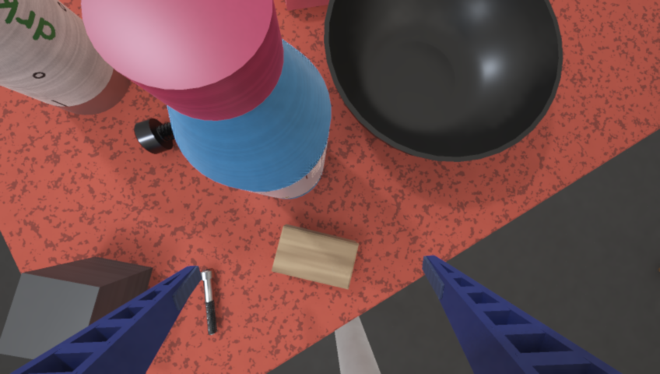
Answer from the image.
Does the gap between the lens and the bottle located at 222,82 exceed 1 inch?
yes
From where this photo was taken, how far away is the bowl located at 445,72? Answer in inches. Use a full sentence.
The bowl located at 445,72 is at a depth of 7.3 inches.
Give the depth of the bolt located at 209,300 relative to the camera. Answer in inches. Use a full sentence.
The image puts the bolt located at 209,300 at a depth of 6.2 inches.
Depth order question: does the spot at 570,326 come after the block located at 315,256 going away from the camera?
yes
